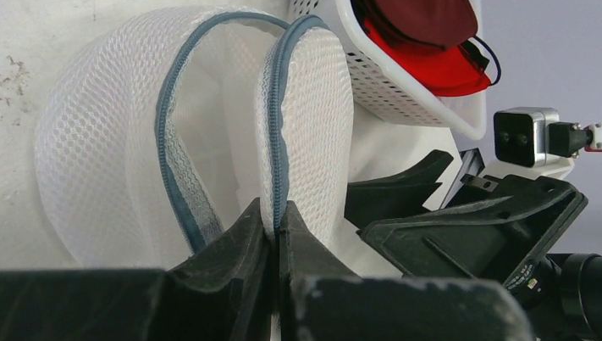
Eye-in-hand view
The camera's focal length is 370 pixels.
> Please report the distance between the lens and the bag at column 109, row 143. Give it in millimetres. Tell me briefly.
Close to 160 mm.
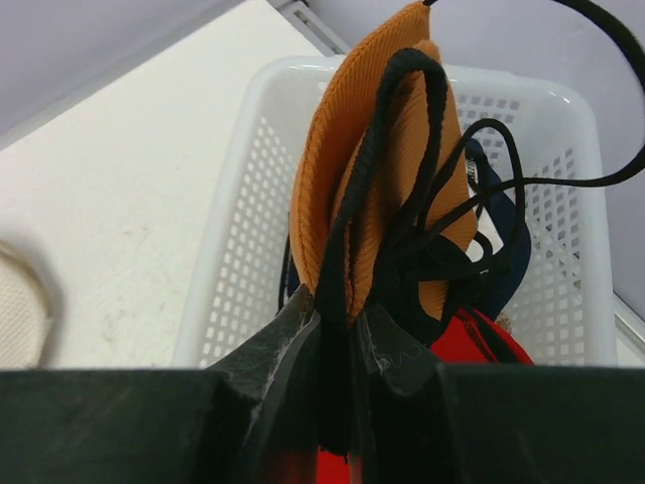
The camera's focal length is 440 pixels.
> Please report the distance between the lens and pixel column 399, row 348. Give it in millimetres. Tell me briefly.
Close to 89 mm.
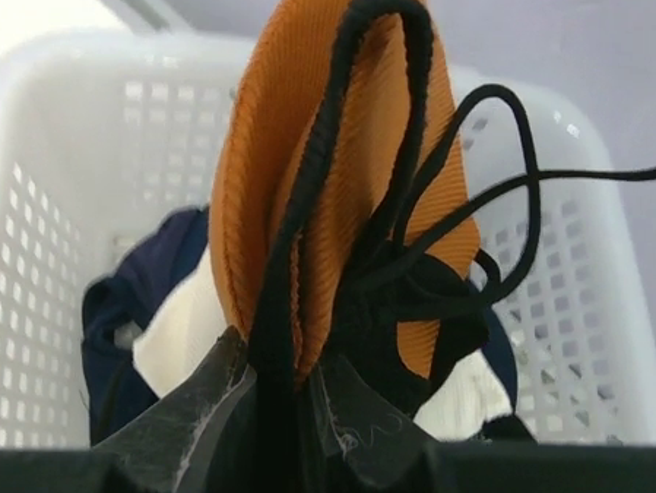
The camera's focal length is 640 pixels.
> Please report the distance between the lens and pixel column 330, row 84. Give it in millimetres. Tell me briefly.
Close to 119 mm.
